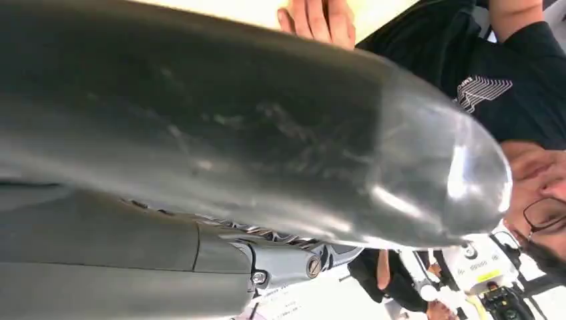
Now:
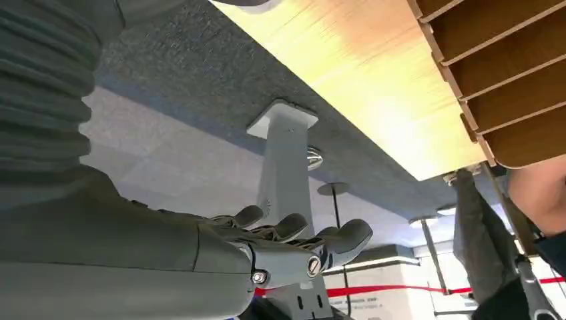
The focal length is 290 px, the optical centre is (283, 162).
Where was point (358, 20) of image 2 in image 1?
out of view
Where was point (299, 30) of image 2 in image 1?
out of view
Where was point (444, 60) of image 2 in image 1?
out of view
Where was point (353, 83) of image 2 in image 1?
out of view
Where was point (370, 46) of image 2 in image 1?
out of view
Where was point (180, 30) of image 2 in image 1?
out of view
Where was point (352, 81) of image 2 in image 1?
out of view
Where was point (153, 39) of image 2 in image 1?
out of view
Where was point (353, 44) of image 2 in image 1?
out of view
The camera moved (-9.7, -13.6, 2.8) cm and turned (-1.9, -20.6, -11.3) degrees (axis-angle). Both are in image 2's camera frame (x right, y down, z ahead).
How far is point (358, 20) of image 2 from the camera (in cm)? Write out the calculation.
Match in image 1: out of view, so can't triangulate
Depth ≈ 23.8 cm
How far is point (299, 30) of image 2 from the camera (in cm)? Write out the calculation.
Match in image 1: out of view, so can't triangulate
Depth ≈ 24.3 cm
